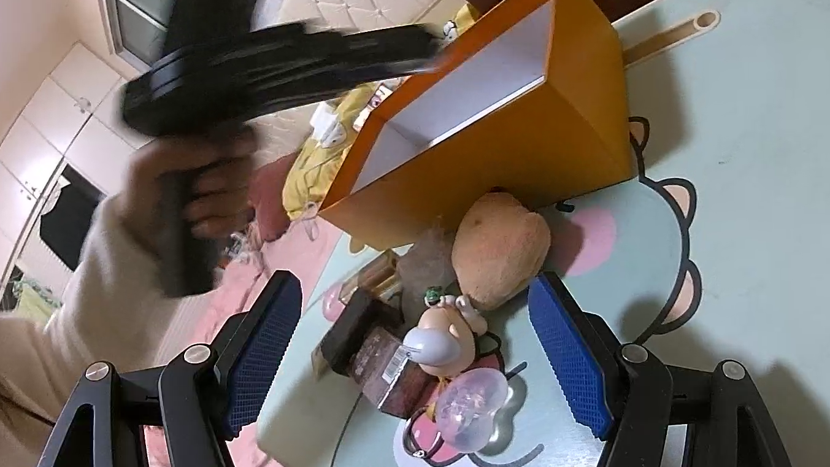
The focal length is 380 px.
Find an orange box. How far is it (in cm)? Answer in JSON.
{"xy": [524, 106], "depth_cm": 14.1}
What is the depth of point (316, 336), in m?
0.347
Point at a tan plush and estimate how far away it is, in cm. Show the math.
Pixel: (500, 248)
Edge pixels: (466, 294), (526, 208)
Apparent size = √((526 - 466)² + (294 - 208)²) = 105 px
True size ≈ 4.8 cm
Distance from the camera = focal length × true size / apparent size = 380 × 4.8 / 105 = 17.4 cm
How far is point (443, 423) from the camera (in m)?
0.137
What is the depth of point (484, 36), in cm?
25.7
